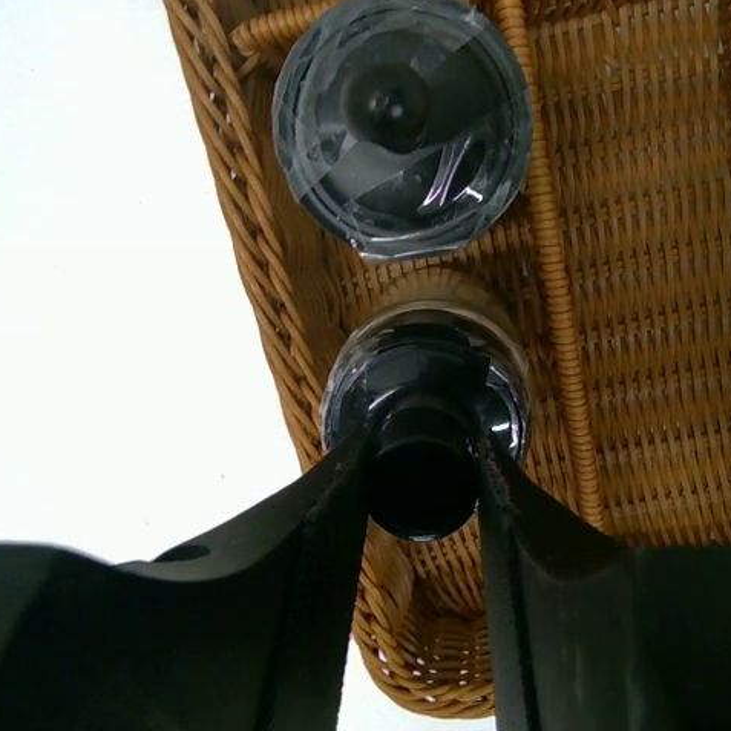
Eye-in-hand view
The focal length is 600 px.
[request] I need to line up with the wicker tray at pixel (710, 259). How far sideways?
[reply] Seen from the wrist camera, the wicker tray at pixel (710, 259) is offset from the fingertips by 0.12 metres to the right.
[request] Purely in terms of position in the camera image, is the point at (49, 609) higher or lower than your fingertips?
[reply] The point at (49, 609) is lower in the camera image.
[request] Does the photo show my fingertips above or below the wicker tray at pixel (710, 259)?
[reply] In the photo, the fingertips are below the wicker tray at pixel (710, 259).
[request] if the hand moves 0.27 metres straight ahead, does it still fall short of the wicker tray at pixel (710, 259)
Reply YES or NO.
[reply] NO
